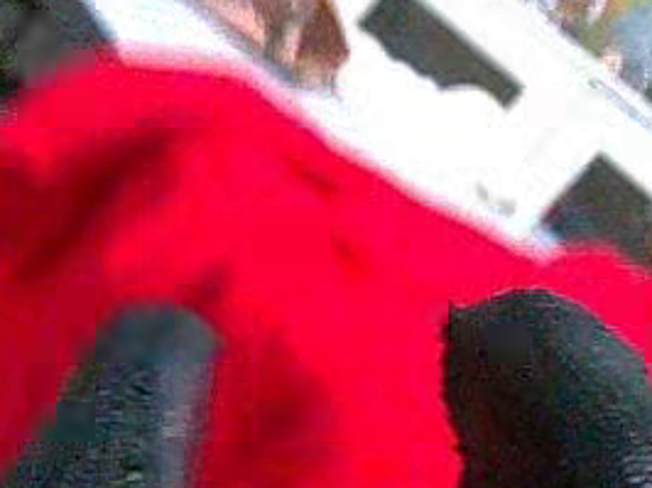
[request] Which object, the surface at column 23, row 155 or the surface at column 564, row 467, has more distance to the camera?
[reply] The surface at column 23, row 155
[request] which one is more distant the surface at column 297, row 182 or the surface at column 307, row 57
[reply] The surface at column 307, row 57
[request] Compute the depth of the surface at column 60, row 266 in camera coordinates. I need it in centimeters. A rough figure will do.
[reply] 26cm
